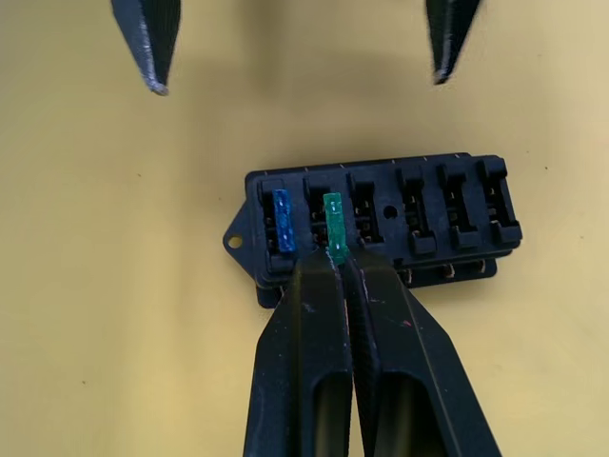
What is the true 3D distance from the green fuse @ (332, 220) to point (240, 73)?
Estimated: 8.2 cm.
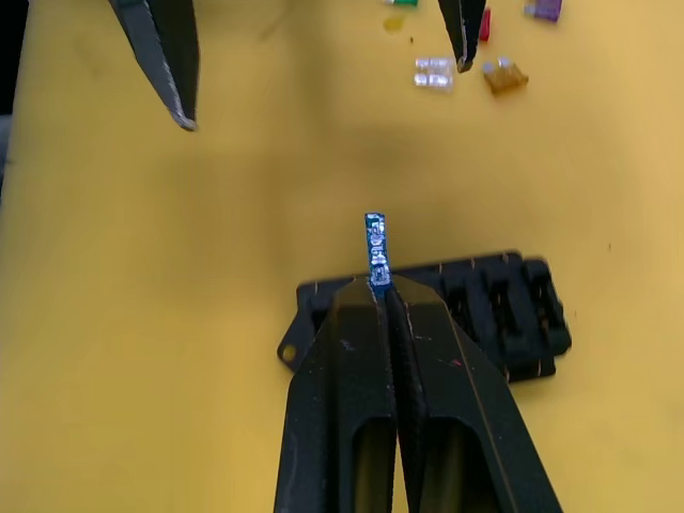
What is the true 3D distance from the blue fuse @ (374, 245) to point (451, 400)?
Estimated: 4.8 cm.
